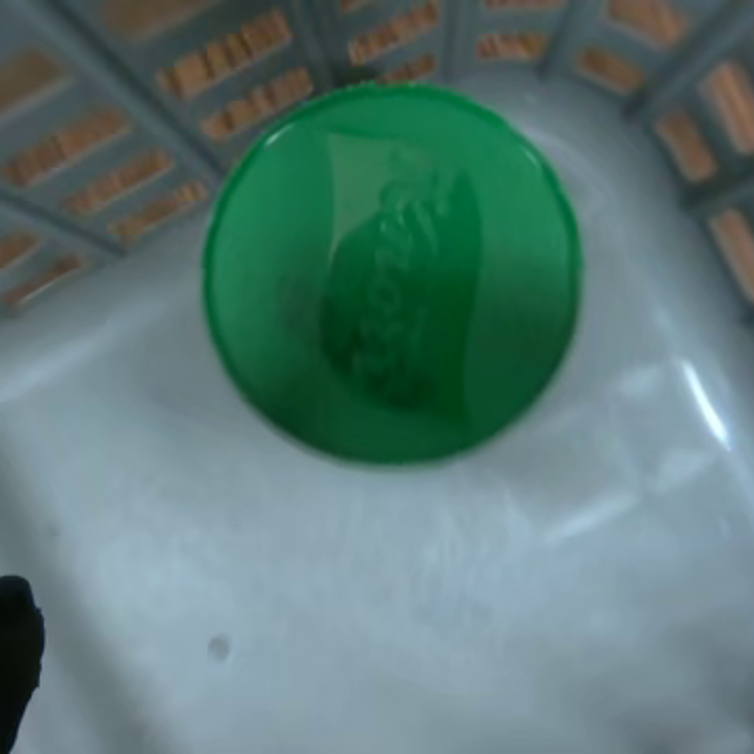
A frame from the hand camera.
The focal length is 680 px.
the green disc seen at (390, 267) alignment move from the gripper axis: 0.3 cm to the right; 3.7 cm up.
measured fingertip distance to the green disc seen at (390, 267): 6.0 cm.
